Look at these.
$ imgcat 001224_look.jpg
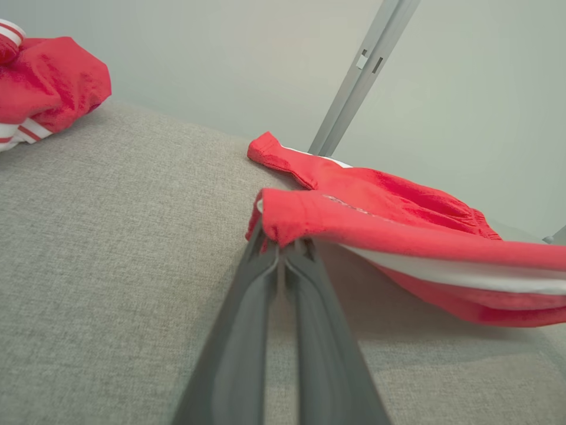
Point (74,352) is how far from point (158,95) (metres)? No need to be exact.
0.60 meters
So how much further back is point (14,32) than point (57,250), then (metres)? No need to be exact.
0.04 meters
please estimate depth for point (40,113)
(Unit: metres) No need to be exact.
0.19 meters
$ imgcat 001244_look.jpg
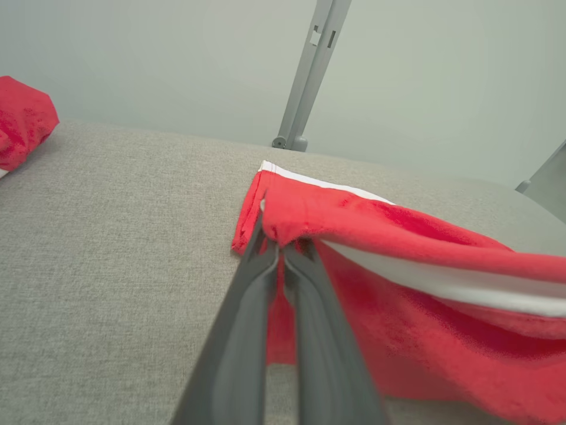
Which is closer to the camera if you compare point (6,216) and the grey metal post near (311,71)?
point (6,216)
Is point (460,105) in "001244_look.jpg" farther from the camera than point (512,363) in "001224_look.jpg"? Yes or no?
yes
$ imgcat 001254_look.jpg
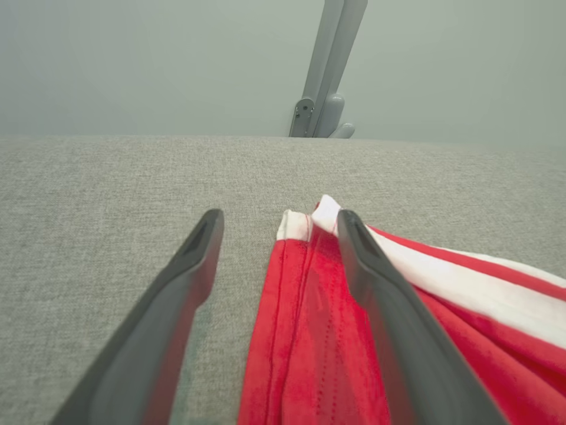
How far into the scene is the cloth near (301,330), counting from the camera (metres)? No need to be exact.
0.12 meters
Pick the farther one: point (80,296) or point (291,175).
point (291,175)
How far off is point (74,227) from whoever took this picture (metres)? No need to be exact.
0.14 meters
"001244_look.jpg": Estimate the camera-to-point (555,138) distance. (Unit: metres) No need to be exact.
1.01 meters
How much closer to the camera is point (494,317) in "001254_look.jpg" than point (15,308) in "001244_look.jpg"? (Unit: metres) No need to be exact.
0.04 meters
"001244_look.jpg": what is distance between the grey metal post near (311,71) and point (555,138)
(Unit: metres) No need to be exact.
0.96 meters
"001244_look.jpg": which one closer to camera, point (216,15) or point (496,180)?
point (216,15)
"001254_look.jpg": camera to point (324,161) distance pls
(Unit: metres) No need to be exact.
0.22 meters
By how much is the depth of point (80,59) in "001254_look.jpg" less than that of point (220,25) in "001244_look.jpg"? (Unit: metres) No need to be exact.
0.16 meters
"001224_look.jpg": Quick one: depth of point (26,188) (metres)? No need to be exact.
0.17 meters
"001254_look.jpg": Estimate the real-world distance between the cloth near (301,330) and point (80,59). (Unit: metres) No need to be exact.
0.48 meters
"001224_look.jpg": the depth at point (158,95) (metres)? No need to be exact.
0.60 meters
